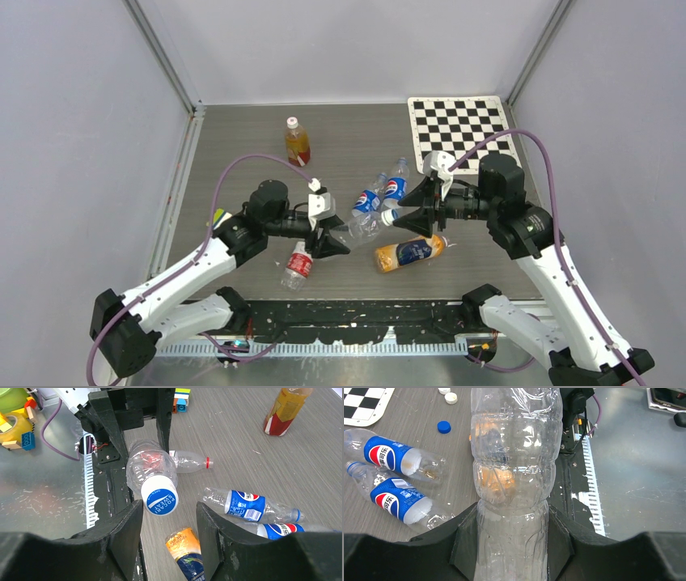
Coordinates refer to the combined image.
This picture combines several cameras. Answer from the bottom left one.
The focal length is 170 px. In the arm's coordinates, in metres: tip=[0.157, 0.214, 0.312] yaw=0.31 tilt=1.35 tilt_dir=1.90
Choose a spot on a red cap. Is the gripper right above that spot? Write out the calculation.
Red cap: at (207, 462)
Going straight down, the gripper lands at: (168, 504)
Error right in the image ≈ 0.076 m
Error up in the image ≈ 0.207 m
Image right, in the arm's axes = (cos(yaw), sin(yaw)) = (cos(0.31), sin(0.31)) = (0.952, 0.305)
Image up, in the arm's axes = (-sin(yaw), cos(yaw)) = (-0.305, 0.952)
Move = error right * image right + error up * image up = 0.076 * (0.952, 0.305) + 0.207 * (-0.305, 0.952) = (0.009, 0.220) m
Target = tip + move = (0.157, 0.214) + (0.009, 0.220) = (0.166, 0.434) m
Distance to move = sqrt(0.009^2 + 0.220^2) = 0.220 m
Lined up (within 0.02 m)? 0.220 >= 0.02, so no
